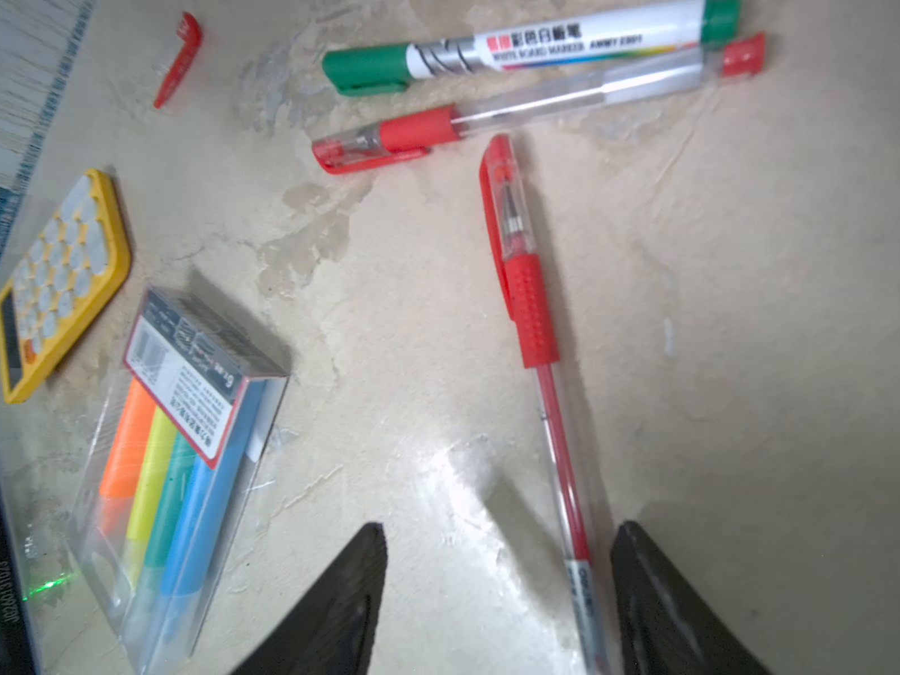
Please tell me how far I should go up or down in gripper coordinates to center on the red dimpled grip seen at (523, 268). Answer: 5.4 cm up.
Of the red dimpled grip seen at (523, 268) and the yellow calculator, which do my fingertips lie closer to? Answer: The red dimpled grip.
